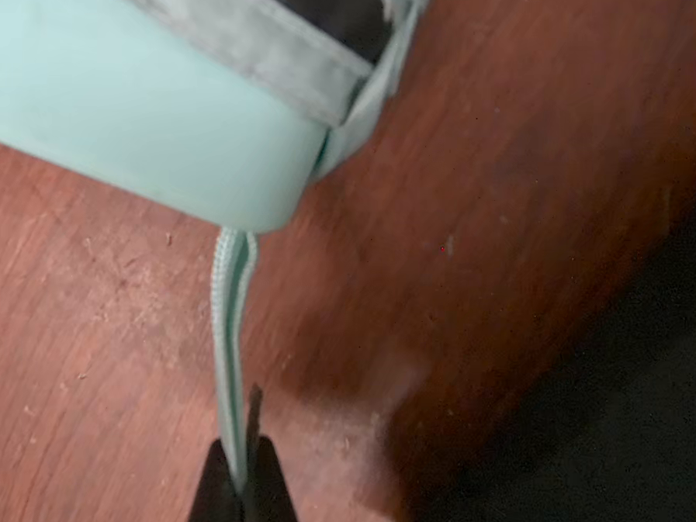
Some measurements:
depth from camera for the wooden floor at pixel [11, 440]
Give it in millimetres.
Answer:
About 124 mm
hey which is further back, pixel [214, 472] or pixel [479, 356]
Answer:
Pixel [479, 356]
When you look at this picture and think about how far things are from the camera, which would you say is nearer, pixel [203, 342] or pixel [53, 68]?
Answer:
Pixel [53, 68]
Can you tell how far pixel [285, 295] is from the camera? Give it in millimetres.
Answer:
About 111 mm
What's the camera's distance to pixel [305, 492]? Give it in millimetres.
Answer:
About 127 mm
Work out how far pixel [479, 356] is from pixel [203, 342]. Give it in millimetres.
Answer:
About 58 mm
